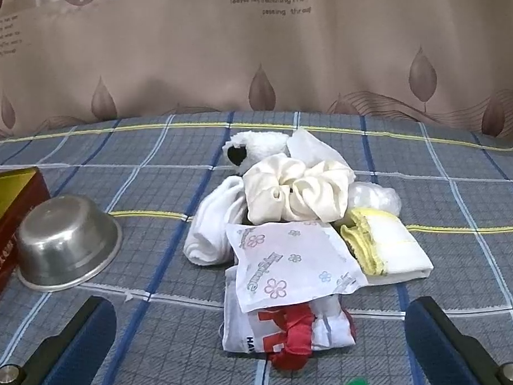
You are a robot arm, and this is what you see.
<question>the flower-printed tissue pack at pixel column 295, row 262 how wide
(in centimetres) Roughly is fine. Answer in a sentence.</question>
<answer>The width across the flower-printed tissue pack at pixel column 295, row 262 works out to 8 cm.</answer>
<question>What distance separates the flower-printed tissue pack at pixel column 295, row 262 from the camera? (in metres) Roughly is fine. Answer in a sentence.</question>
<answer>The estimated depth of the flower-printed tissue pack at pixel column 295, row 262 from the camera is 0.22 m.</answer>
